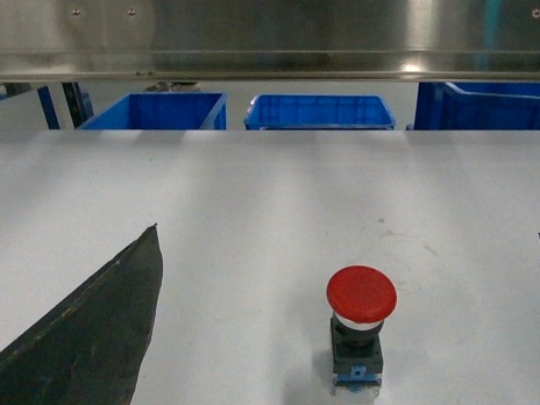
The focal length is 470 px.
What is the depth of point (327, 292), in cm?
25.8
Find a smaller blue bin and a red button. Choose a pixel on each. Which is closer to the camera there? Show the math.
Smaller blue bin: pixel (271, 111), depth ≈ 156.8 cm
Red button: pixel (362, 297), depth ≈ 25.3 cm
Compare the depths: 25.3 < 156.8
Closer to the camera: red button
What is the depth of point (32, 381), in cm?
6.7
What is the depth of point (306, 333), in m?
0.319
